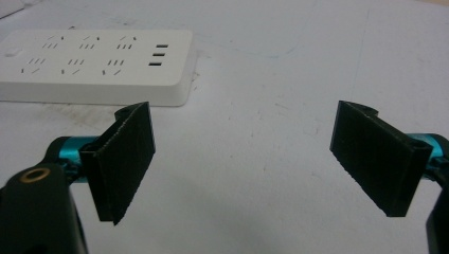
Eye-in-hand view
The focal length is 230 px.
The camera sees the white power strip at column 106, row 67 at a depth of 8.7 inches.
